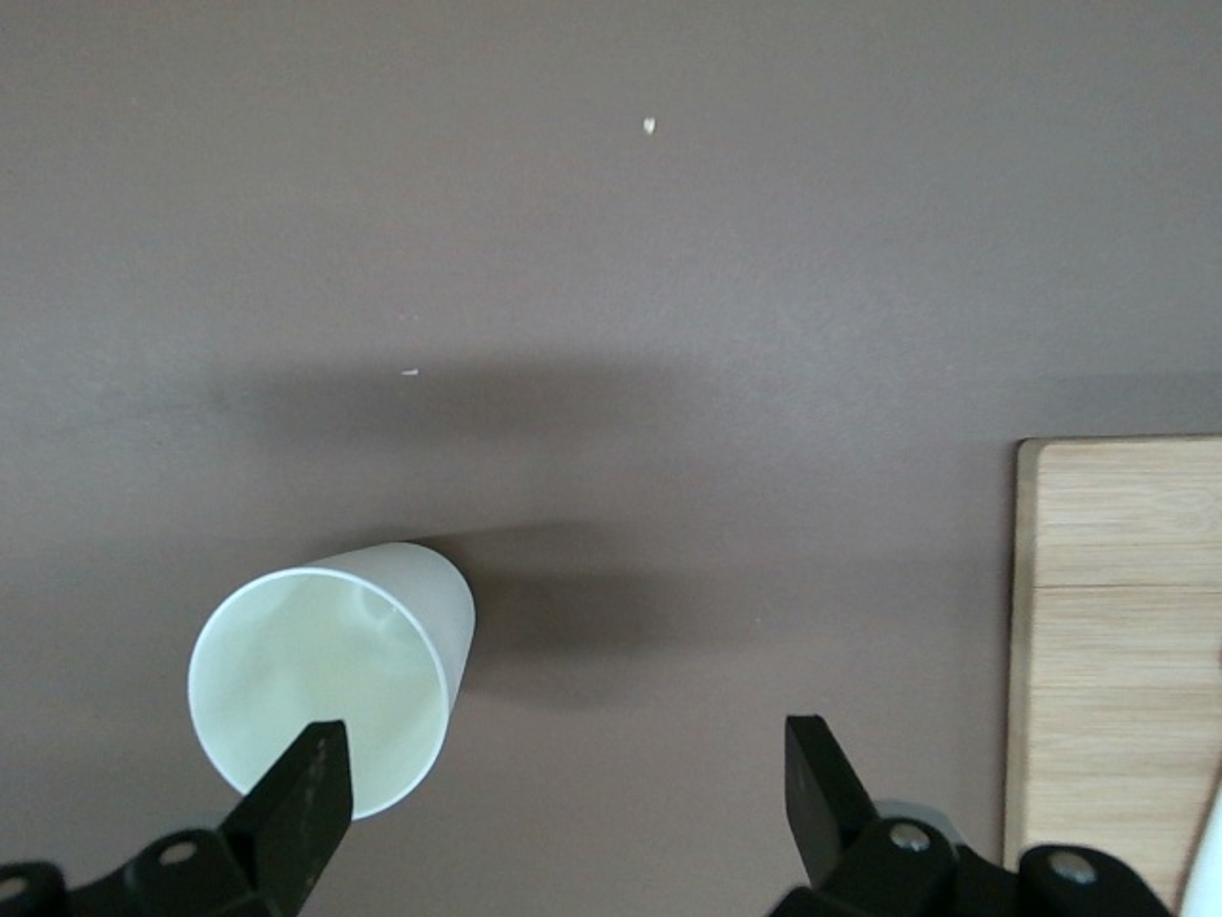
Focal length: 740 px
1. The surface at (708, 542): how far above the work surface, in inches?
It's 0.0 inches up.
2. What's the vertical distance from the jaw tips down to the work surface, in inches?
The tips are 4.9 inches up.
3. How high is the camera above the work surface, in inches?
The camera is at 11.0 inches.
